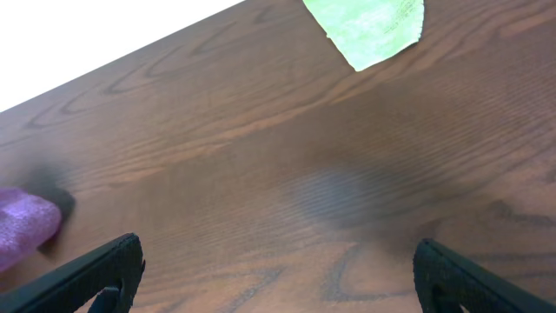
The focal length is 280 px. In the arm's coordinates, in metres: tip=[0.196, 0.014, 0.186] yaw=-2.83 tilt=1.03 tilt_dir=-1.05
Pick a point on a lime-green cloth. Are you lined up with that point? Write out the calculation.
Lime-green cloth: at (371, 27)
Where the gripper would land if lowered vertically: (347, 306)
Offset right in the picture ≈ 0.084 m
Offset up in the picture ≈ 0.358 m
Picture right, in the arm's axes = (cos(yaw), sin(yaw)) = (cos(-2.83), sin(-2.83)) = (-0.952, -0.307)
Picture up, in the arm's axes = (-sin(yaw), cos(yaw)) = (0.307, -0.952)
Move = offset right · picture right + offset up · picture up = 0.084 · (-0.952, -0.307) + 0.358 · (0.307, -0.952) = (0.030, -0.367) m
Goal = tip + move = (0.196, 0.014) + (0.030, -0.367) = (0.226, -0.353) m
Length of the move = √(0.030² + (-0.367)²) = 0.368 m
Lined up (within 0.02 m)? 0.368 ≥ 0.02, so no
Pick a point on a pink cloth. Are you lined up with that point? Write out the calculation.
Pink cloth: at (29, 214)
Where the gripper would land if lowered vertically: (347, 306)
Offset right in the picture ≈ -0.400 m
Offset up in the picture ≈ 0.112 m
Picture right, in the arm's axes = (cos(yaw), sin(yaw)) = (cos(-2.83), sin(-2.83)) = (-0.952, -0.307)
Picture up, in the arm's axes = (-sin(yaw), cos(yaw)) = (0.307, -0.952)
Move = offset right · picture right + offset up · picture up = -0.400 · (-0.952, -0.307) + 0.112 · (0.307, -0.952) = (0.415, 0.016) m
Goal = tip + move = (0.196, 0.014) + (0.415, 0.016) = (0.611, 0.030) m
Length of the move = √(0.415² + 0.016²) = 0.415 m
Lined up (within 0.02 m)? 0.415 ≥ 0.02, so no
